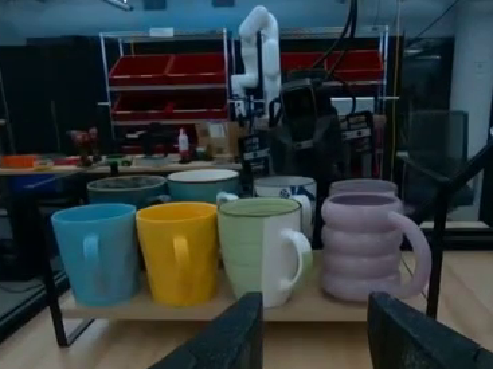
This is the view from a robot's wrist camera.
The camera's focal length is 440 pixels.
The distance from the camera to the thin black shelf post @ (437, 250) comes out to 16.7 inches.
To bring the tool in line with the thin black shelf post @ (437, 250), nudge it right.
